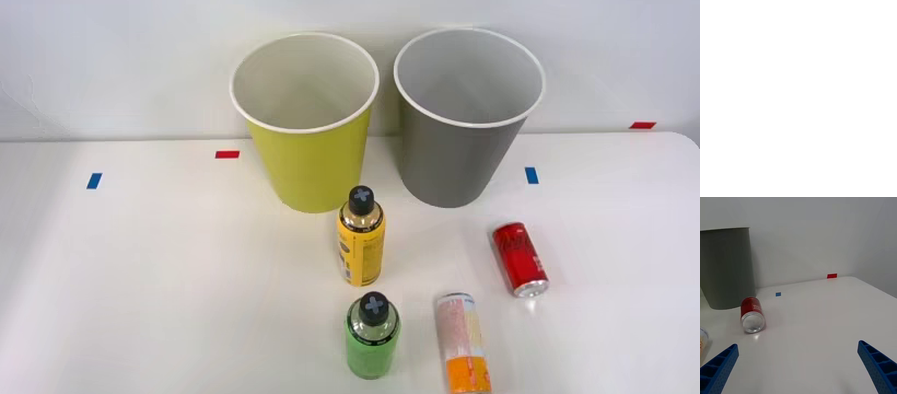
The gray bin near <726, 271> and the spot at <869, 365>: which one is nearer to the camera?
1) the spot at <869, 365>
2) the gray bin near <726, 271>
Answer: 1
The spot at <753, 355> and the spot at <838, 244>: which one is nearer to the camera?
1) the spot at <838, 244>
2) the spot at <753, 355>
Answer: 2
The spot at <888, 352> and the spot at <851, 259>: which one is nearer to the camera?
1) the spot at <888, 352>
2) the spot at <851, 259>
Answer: 1
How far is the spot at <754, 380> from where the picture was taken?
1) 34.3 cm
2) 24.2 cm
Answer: 2
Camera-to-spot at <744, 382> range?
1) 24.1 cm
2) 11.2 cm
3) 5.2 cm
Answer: 1
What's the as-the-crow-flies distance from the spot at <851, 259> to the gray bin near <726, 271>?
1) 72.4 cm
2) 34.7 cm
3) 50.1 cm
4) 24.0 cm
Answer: 3
